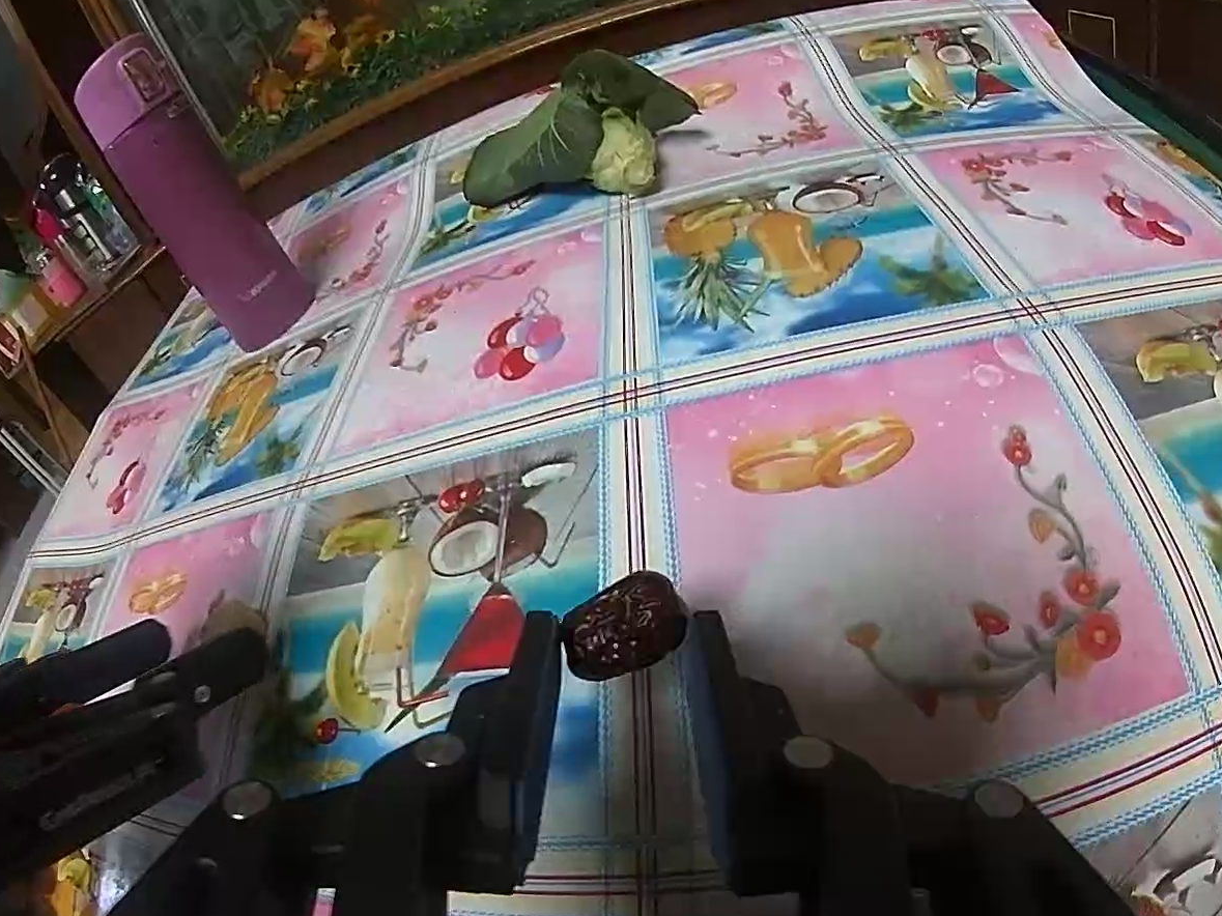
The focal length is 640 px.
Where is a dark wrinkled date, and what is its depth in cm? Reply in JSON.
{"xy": [633, 624], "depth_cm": 11.3}
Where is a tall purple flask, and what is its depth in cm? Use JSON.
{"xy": [161, 151], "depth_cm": 25.8}
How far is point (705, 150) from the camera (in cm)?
33.0
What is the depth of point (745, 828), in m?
0.064
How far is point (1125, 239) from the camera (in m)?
0.187
